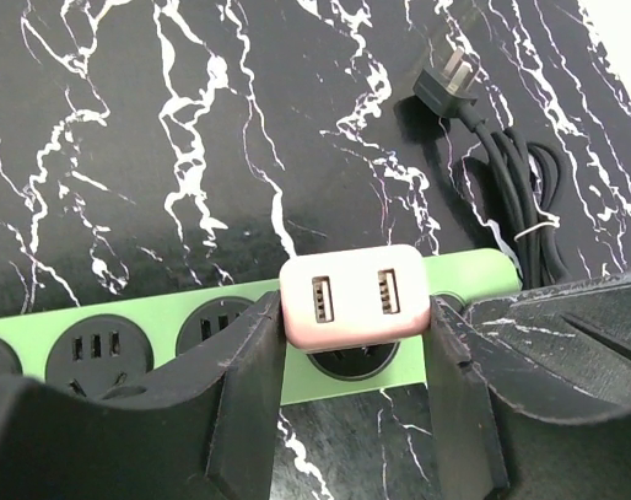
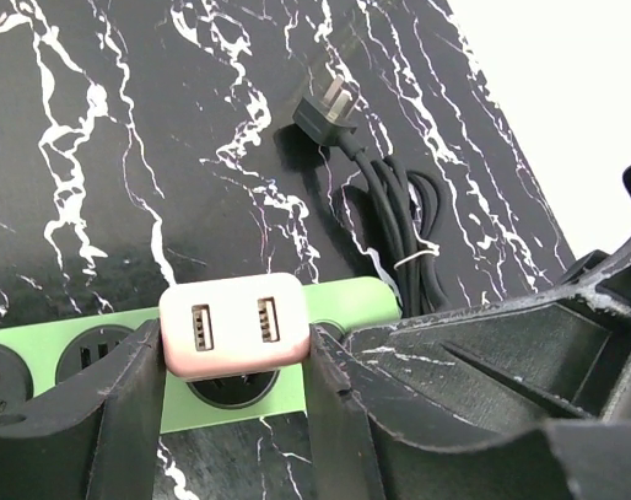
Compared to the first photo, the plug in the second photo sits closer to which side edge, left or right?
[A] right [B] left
B

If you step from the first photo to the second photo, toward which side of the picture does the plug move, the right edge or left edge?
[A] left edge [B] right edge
A

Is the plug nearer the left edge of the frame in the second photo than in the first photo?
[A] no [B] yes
B

